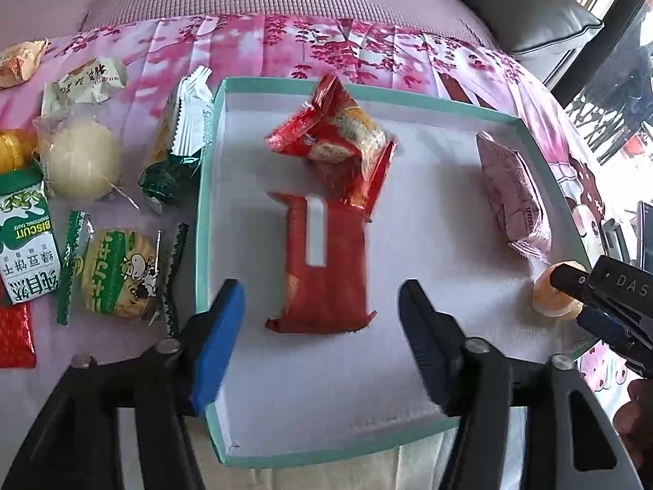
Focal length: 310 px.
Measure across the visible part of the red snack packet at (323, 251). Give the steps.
True size ≈ 6.8 cm
Edge pixels: (320, 333), (325, 199)
Size in pixels = √((325 − 320)² + (333 − 199)²) = 134 px
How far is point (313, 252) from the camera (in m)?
0.153
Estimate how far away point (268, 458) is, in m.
0.103
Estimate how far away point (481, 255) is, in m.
0.204
